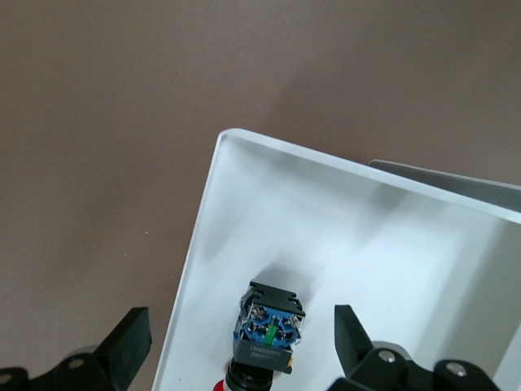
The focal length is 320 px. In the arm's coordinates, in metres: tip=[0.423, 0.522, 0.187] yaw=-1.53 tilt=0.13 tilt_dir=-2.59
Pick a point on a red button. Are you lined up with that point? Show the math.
Red button: at (267, 336)
Going straight down, the gripper lands at: (241, 279)
Gap right in the image ≈ 0.012 m
Gap up in the image ≈ -0.014 m
Image right, in the arm's axes = (cos(yaw), sin(yaw)) = (cos(-1.53), sin(-1.53)) = (0.041, -0.999)
Image up, in the arm's axes = (-sin(yaw), cos(yaw)) = (0.999, 0.041)
Move = gap right × image right + gap up × image up = 0.012 × (0.041, -0.999) + (-0.014) × (0.999, 0.041) = (-0.013, -0.013) m
Goal = tip + move = (0.423, 0.522) + (-0.013, -0.013) = (0.410, 0.509) m
Distance to move = √((-0.013)² + (-0.013)²) = 0.018 m
Lined up (within 0.02 m)? 0.018 < 0.02, so yes
